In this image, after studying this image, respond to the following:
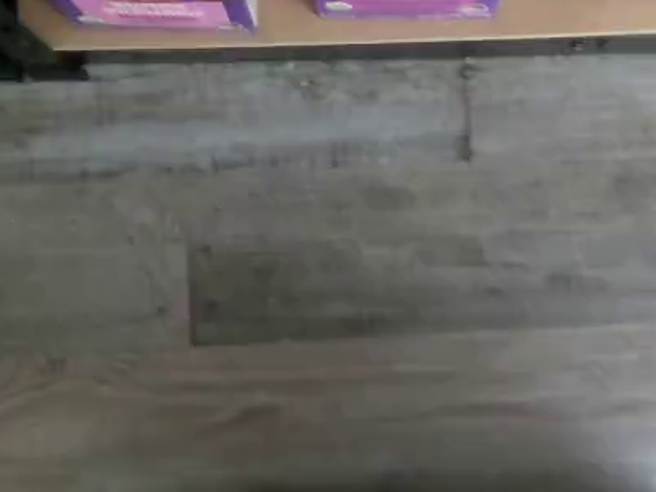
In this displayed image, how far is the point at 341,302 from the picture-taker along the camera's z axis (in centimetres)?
80.7

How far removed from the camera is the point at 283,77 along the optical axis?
833 mm

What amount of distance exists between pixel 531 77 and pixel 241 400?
363 millimetres

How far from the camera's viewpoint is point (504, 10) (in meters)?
0.76

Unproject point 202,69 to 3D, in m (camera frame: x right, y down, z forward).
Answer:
(-0.107, -0.151, 0.838)

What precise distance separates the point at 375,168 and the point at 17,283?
0.31m

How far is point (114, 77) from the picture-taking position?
33.14 inches

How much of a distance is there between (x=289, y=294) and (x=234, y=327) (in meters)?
0.05

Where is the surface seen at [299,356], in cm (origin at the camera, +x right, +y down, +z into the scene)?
(-2.3, 9.1, 80.4)

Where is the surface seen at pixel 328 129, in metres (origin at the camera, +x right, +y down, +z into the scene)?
(0.001, -0.099, 0.825)

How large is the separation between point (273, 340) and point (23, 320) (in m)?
0.21

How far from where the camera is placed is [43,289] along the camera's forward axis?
82.3 cm

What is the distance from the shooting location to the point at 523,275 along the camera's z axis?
0.80m

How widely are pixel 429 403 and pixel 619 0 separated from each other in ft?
1.15

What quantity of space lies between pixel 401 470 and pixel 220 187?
27.6 centimetres

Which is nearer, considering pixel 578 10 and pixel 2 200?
pixel 578 10

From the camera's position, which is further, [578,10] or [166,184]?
[166,184]

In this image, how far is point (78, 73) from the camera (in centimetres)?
83.1

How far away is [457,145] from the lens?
0.82 m

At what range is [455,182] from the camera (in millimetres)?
813
